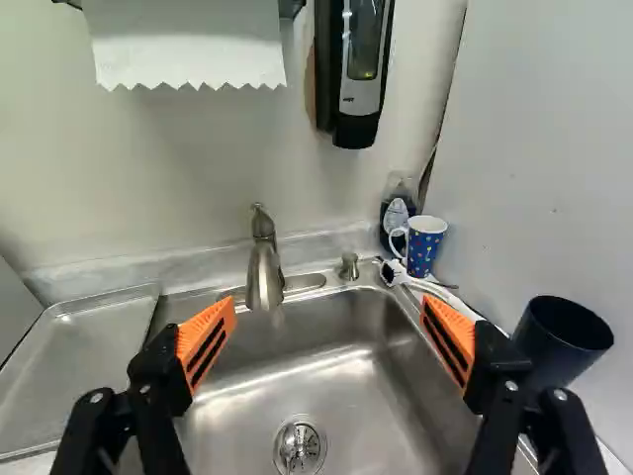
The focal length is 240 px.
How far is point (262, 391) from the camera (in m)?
0.569
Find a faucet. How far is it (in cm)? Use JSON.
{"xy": [265, 267], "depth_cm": 33.0}
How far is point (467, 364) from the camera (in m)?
0.121
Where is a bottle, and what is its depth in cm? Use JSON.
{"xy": [397, 213], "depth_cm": 59.4}
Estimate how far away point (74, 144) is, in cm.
39.7
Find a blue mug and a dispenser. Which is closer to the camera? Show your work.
Blue mug: pixel (423, 247), depth: about 54.6 cm
Dispenser: pixel (358, 73), depth: about 40.1 cm
Comparison: 40.1 < 54.6
Closer to the camera: dispenser
